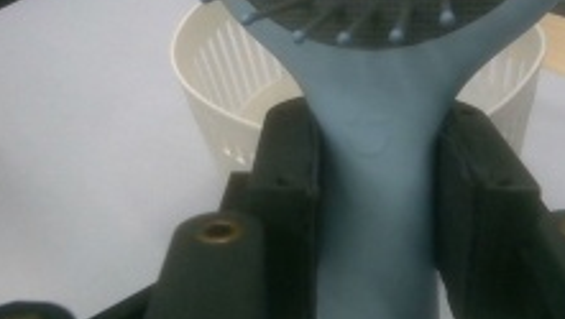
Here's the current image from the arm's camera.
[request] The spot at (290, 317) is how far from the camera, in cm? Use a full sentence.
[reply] The z-distance from the camera to the spot at (290, 317) is 7.9 centimetres.
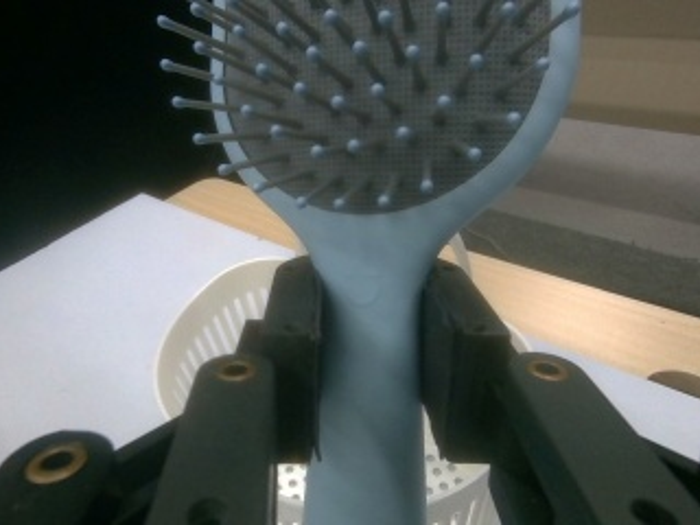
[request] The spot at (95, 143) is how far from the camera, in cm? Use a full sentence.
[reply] The z-distance from the camera to the spot at (95, 143) is 60.4 centimetres.
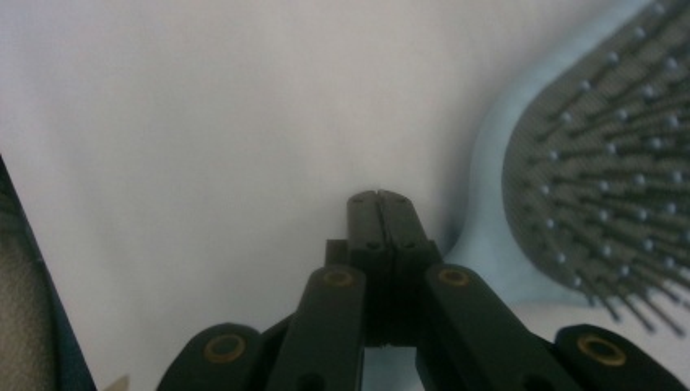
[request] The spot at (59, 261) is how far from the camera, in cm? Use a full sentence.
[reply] The z-distance from the camera to the spot at (59, 261) is 12.9 centimetres.
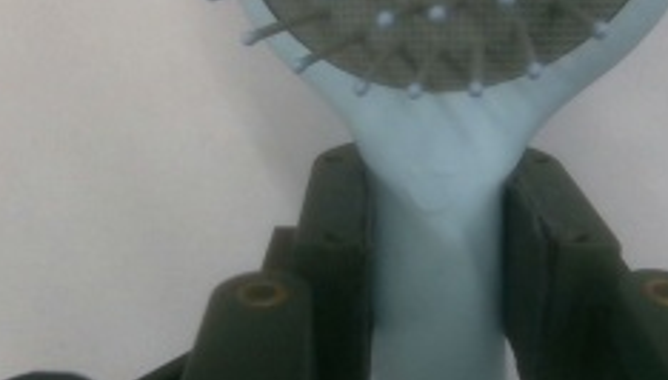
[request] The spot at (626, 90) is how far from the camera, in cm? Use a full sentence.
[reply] The z-distance from the camera to the spot at (626, 90) is 13.8 centimetres.
